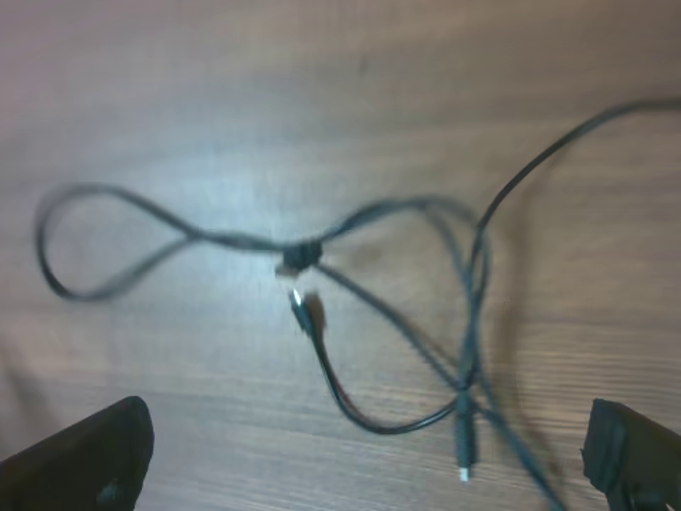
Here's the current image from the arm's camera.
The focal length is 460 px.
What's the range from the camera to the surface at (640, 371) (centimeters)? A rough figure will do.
Relative to the camera, the surface at (640, 371) sits at a depth of 20 centimeters.
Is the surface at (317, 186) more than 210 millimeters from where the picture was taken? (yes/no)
yes
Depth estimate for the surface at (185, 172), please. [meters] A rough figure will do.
In this image, the depth of the surface at (185, 172) is roughly 0.31 meters.
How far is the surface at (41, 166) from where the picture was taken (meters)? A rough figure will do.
The surface at (41, 166) lies at roughly 0.37 meters from the camera.
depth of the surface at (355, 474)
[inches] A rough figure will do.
The distance between the lens and the surface at (355, 474) is 10 inches.
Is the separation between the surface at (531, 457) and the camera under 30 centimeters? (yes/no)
yes
